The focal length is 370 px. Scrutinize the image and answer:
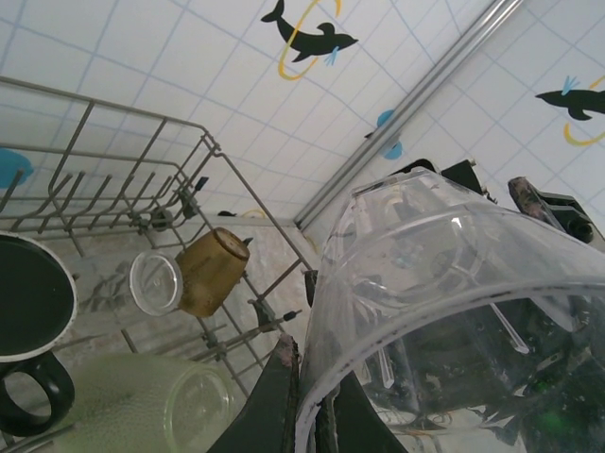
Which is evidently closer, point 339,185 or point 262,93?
point 262,93

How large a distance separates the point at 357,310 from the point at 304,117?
1.941 ft

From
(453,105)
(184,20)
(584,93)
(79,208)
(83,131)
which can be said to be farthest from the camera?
(453,105)

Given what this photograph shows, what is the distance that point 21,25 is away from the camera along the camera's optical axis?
12.44 inches

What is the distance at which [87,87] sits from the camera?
0.387m

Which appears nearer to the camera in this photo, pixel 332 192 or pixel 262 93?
pixel 262 93

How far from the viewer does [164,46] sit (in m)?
0.401

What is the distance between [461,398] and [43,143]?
46.5 cm

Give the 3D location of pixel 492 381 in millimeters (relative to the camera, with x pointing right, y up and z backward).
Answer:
(75, -60, -143)

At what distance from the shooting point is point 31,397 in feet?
0.916

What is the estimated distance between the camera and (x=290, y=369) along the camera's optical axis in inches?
2.96

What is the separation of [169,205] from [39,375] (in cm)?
31.1

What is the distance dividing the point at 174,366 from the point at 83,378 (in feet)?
0.257

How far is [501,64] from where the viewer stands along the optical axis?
69.8 centimetres

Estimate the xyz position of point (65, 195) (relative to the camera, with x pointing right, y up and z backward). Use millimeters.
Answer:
(-296, 41, -462)

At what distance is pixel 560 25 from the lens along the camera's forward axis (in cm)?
64.8

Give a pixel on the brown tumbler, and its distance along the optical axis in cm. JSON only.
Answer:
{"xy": [213, 269], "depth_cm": 37.8}

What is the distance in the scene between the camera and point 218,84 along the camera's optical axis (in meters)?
0.483
